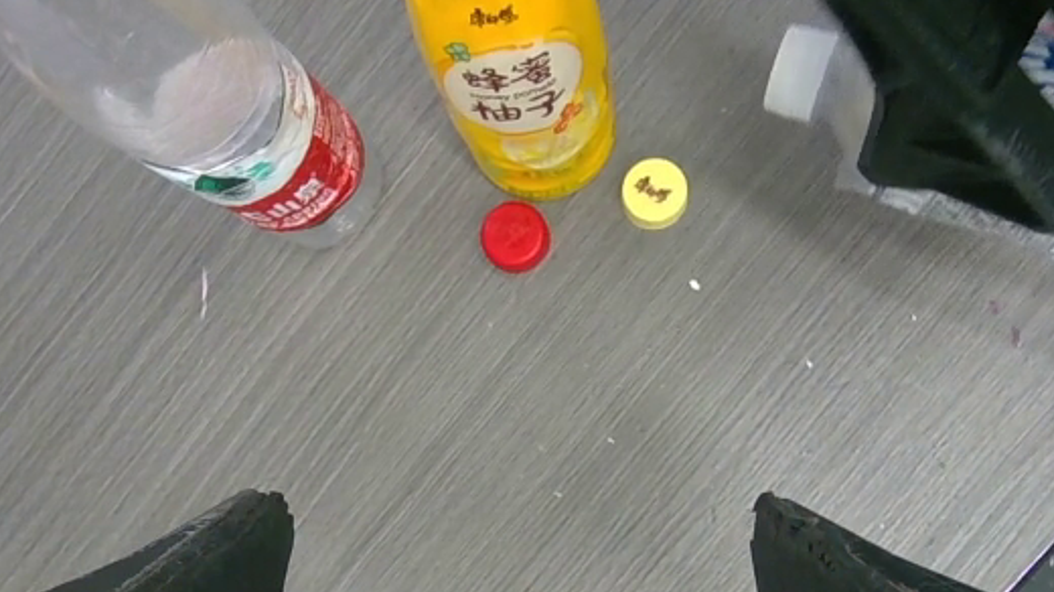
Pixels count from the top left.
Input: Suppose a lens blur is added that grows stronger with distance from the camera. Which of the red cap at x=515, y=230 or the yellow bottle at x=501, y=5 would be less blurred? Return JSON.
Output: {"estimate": "the yellow bottle"}
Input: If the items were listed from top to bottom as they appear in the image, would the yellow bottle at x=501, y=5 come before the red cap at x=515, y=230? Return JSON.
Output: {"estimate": "yes"}
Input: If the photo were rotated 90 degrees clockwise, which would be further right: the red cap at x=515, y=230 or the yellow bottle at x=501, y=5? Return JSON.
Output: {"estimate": "the yellow bottle"}
